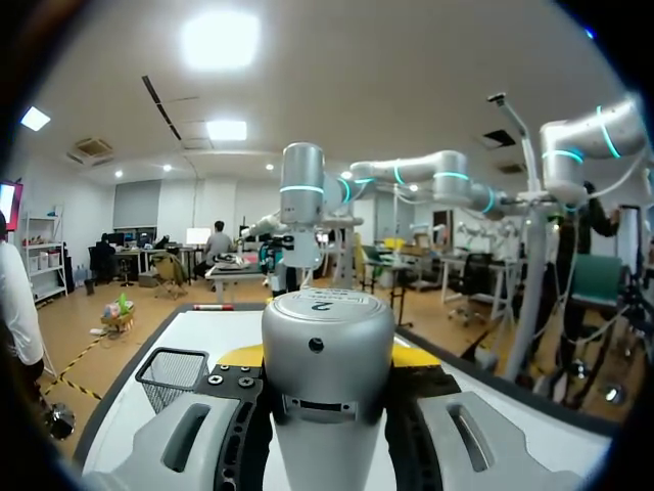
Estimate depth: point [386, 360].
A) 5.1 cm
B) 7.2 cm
B
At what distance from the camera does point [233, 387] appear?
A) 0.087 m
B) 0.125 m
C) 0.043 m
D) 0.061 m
D
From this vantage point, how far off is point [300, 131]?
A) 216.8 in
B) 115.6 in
B
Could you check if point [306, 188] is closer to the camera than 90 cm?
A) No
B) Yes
B
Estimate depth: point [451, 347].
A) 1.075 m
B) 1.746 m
B
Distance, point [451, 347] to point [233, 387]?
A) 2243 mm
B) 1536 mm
A
